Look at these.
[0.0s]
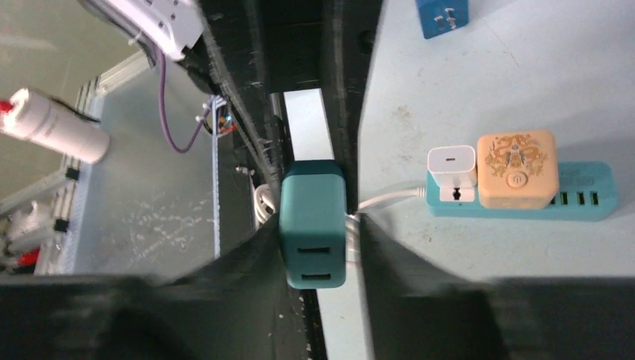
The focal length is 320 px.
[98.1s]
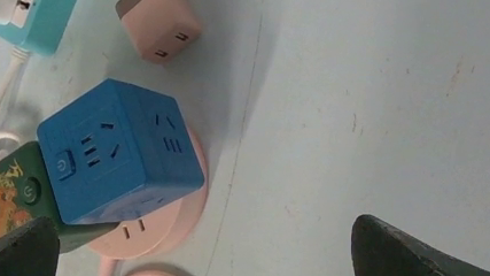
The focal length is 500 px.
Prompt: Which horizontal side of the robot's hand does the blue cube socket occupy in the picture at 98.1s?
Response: Left.

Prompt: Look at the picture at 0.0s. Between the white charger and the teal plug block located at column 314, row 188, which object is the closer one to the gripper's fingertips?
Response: The teal plug block.

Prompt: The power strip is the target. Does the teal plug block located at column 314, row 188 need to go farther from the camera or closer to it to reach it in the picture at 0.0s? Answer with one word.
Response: Farther.

